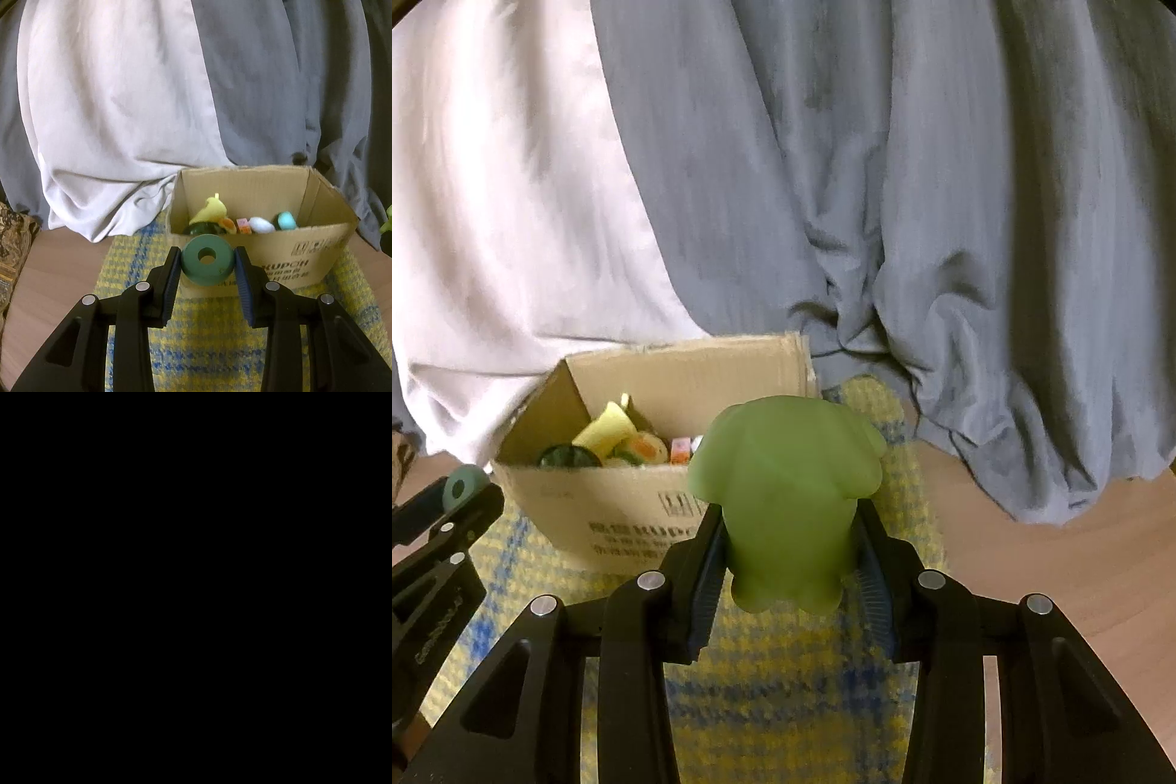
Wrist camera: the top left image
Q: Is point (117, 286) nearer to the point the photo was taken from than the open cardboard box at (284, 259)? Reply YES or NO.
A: NO
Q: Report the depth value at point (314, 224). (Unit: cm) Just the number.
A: 28.1
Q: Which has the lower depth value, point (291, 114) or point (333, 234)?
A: point (333, 234)
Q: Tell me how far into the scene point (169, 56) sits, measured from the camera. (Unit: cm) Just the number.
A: 27.0
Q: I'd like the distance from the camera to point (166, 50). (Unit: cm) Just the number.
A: 25.6
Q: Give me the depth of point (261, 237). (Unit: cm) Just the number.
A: 17.1
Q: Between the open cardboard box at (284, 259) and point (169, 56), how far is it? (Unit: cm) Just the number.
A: 37.5
